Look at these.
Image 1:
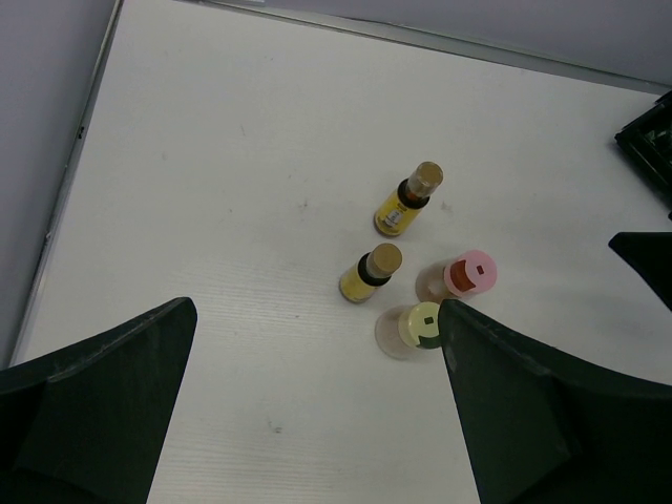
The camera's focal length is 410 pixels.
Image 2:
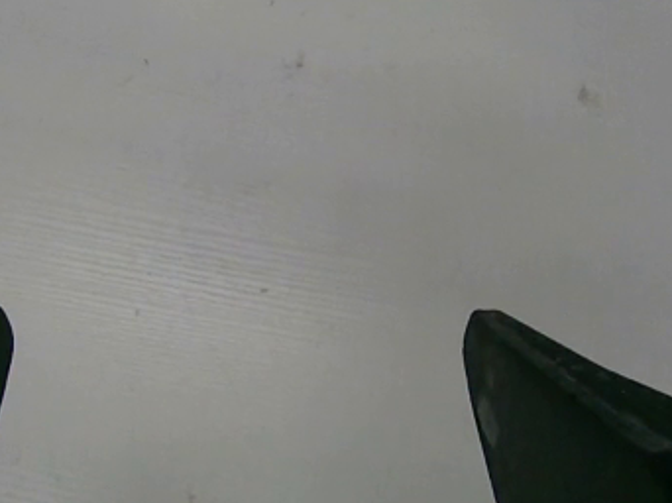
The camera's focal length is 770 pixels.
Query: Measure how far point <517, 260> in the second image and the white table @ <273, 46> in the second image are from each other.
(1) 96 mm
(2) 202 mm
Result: 2
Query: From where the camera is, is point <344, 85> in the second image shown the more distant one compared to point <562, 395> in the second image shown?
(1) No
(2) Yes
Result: 2
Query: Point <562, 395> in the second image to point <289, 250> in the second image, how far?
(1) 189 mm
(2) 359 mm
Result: 2
